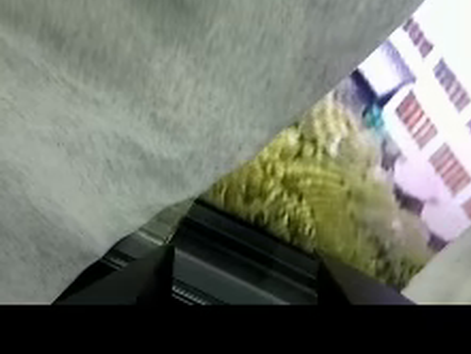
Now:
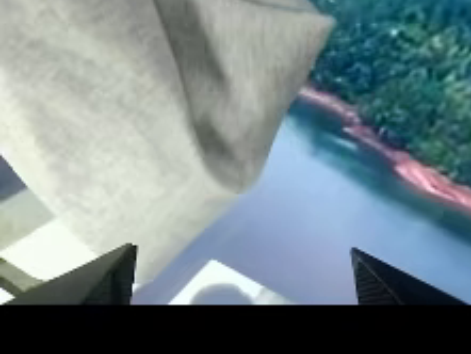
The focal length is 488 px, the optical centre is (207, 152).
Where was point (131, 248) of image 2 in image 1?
on the gripper
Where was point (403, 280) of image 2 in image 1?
on the gripper
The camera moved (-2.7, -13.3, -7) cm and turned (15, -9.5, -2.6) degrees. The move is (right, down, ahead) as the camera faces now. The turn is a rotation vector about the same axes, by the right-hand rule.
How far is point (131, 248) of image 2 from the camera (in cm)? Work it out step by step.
In image 1: it moves with the camera, so can't triangulate
Estimated depth ≈ 16.1 cm
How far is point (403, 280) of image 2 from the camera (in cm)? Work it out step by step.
In image 1: it moves with the camera, so can't triangulate
Estimated depth ≈ 13.2 cm
